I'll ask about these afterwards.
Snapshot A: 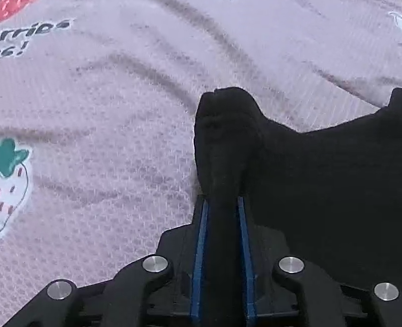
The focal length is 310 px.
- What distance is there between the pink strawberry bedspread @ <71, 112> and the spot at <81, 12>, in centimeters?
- 13.3 centimeters
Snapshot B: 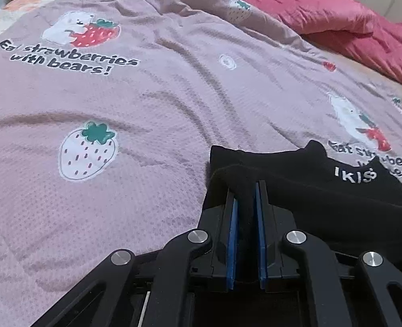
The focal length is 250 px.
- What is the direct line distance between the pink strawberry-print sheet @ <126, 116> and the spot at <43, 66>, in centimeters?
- 16.4 centimeters
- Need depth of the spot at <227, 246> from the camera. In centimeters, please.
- 8.2 centimeters
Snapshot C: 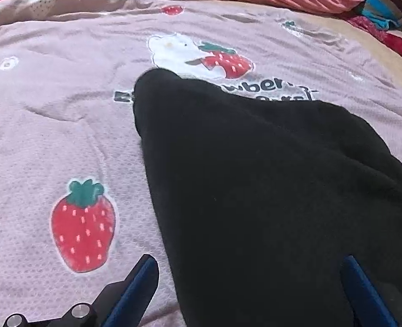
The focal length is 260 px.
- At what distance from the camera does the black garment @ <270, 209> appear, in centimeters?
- 13.7 centimeters
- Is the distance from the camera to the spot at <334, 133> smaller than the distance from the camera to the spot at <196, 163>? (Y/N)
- N
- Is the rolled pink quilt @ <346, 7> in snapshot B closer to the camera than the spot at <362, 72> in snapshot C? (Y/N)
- N
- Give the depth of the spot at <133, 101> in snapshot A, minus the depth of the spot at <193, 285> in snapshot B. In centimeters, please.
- 11.1 centimeters
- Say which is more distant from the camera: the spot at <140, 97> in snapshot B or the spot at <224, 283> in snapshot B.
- the spot at <140, 97> in snapshot B
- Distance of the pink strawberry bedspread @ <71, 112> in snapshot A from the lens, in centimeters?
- 17.6 centimeters
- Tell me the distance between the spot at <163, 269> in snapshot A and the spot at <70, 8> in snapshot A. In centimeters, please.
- 27.4 centimeters
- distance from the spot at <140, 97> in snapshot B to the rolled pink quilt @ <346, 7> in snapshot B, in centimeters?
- 81.5 centimeters
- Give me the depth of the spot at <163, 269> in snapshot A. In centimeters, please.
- 7.8 centimeters
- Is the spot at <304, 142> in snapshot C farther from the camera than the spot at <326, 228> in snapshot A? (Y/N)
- Y
